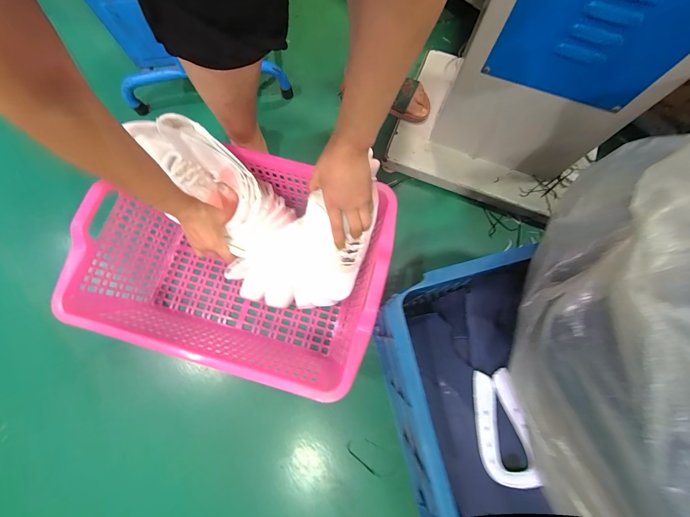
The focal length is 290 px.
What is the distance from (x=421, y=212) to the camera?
68.2 cm

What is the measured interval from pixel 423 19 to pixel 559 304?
270 mm

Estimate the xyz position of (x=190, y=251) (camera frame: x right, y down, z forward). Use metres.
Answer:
(-0.351, -0.017, 0.657)

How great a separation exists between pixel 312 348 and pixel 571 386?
1.533 feet

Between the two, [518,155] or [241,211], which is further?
[518,155]

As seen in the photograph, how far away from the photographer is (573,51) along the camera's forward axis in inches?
16.43

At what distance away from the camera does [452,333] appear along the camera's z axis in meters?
0.395

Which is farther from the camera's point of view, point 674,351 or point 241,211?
point 241,211

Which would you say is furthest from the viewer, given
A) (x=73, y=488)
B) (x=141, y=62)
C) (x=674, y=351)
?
(x=73, y=488)

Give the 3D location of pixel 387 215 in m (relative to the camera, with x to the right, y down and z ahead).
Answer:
(0.074, -0.076, 0.508)

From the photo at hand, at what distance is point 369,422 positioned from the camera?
0.570 metres

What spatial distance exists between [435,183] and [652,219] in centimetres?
51.1

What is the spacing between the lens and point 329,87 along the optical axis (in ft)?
2.532

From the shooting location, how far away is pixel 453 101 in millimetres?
574

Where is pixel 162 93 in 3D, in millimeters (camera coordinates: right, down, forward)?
(-469, -425, 746)

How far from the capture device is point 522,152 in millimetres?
609

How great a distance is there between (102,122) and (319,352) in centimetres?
49.7

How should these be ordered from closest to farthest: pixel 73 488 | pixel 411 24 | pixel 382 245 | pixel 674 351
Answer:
pixel 674 351
pixel 411 24
pixel 382 245
pixel 73 488

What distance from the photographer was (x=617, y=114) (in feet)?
1.559

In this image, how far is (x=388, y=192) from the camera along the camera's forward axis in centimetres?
51.5

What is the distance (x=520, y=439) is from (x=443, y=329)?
0.468 ft

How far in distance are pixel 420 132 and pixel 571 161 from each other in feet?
1.023

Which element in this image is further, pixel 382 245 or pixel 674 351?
pixel 382 245
